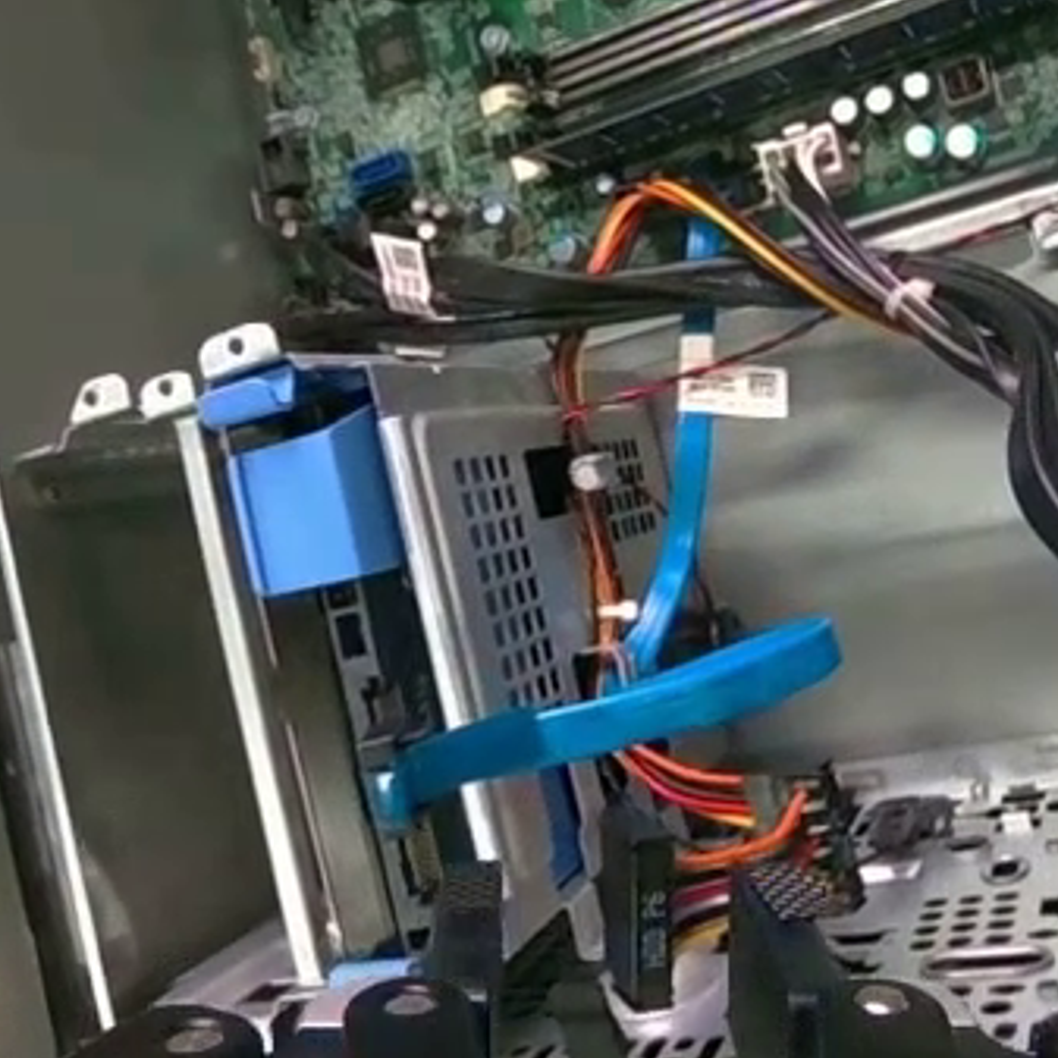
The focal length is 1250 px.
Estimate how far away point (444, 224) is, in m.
0.359
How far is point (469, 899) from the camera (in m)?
0.152
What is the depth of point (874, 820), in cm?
29.6
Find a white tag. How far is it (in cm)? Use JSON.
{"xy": [733, 390], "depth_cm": 28.5}
